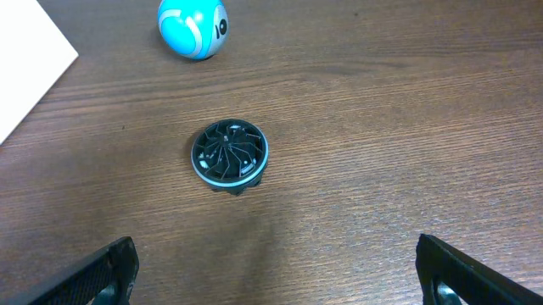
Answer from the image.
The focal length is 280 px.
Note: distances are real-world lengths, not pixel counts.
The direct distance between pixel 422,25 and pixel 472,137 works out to 0.138 m.
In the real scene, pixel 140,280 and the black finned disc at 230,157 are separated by 0.094 m, point to point.
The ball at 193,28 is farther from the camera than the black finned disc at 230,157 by 0.038 m.
